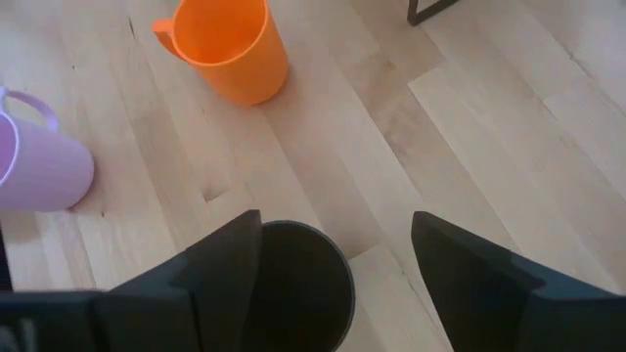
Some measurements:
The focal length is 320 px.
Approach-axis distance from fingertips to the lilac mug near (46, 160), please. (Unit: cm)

17.7 cm

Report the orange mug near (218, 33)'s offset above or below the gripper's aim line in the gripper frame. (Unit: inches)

up 3.0 in

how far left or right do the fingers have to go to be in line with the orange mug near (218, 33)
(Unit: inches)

left 4.0 in

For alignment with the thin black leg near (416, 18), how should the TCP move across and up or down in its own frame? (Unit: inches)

right 3.7 in / up 3.7 in

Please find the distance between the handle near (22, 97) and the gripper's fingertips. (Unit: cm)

37.8 cm

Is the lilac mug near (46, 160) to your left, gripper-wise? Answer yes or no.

yes

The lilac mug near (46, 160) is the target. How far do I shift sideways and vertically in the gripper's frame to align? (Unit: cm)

left 25.4 cm / down 3.2 cm

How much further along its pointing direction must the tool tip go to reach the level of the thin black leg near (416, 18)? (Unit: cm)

26.0 cm

